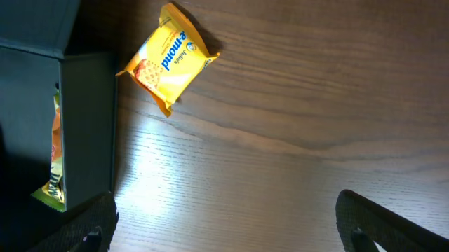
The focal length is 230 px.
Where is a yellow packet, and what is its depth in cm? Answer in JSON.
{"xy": [172, 57], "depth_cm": 19.1}
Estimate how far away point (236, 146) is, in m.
0.247
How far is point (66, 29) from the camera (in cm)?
13.6
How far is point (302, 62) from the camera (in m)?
0.217
